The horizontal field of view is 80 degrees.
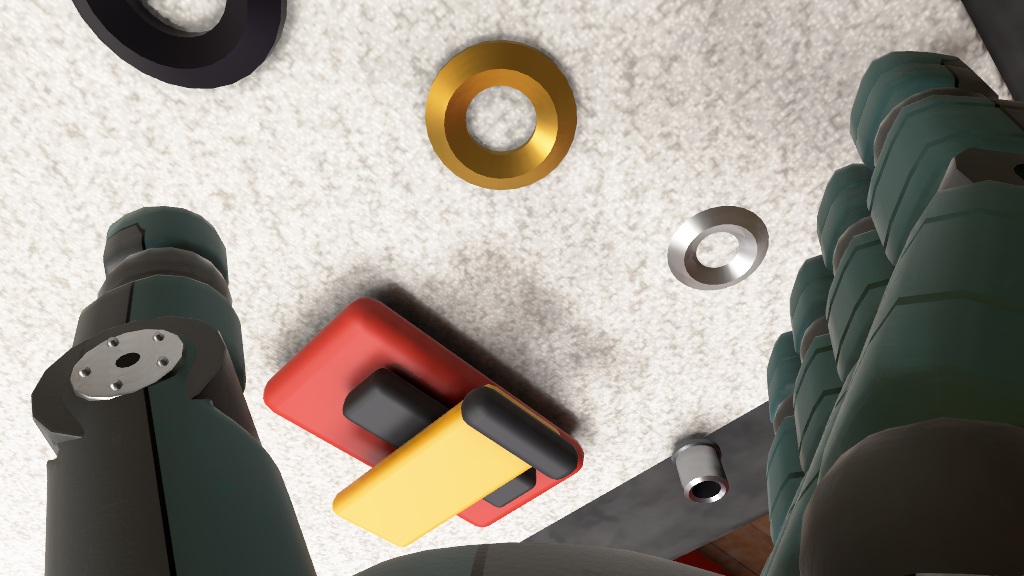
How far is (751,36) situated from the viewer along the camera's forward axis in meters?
0.258

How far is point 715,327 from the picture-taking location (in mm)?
350

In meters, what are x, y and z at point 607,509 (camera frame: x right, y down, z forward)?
(0.074, 0.171, 0.474)

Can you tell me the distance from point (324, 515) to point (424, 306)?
214 mm

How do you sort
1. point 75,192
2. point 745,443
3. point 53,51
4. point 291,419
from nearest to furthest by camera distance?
point 53,51 < point 75,192 < point 291,419 < point 745,443

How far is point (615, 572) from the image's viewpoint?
0.122ft

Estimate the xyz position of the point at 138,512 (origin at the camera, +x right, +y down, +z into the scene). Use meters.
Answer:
(-0.052, 0.031, 0.085)

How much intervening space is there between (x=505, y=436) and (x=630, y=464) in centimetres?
16.8

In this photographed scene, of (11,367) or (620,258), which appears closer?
(620,258)

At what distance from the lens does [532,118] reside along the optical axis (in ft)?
0.914

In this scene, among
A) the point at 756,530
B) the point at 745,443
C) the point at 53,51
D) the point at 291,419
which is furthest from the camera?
the point at 756,530

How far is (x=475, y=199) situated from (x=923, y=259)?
9.63 inches

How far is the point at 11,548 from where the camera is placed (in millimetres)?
479

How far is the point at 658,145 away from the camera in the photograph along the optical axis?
0.940ft

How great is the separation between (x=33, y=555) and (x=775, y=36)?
62.3cm

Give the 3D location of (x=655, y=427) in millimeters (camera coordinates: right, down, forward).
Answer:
(93, 90, 399)

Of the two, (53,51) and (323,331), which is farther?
(323,331)

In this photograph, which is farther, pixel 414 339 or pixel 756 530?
pixel 756 530

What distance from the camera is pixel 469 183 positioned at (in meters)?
0.298

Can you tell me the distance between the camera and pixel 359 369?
0.327 meters

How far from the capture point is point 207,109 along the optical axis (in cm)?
27.6

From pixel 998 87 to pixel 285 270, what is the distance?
1.144ft

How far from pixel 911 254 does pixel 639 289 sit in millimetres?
261
